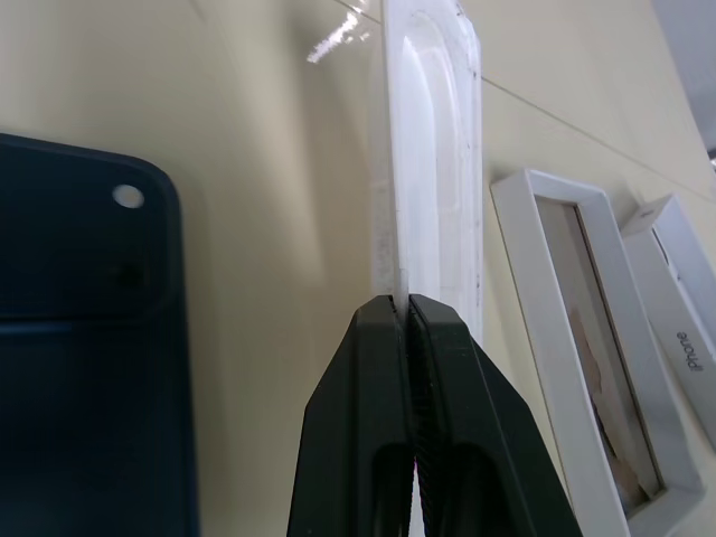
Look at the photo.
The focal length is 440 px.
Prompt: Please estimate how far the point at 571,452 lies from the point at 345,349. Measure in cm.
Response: The distance is about 18.3cm.

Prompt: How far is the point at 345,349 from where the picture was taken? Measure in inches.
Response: Around 2.9in.

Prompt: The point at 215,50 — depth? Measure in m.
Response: 0.150m.

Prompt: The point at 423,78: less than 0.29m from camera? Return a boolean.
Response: true

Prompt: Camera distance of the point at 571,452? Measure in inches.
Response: Somewhere near 8.2in.

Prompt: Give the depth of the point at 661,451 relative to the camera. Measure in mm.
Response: It's 267mm away.

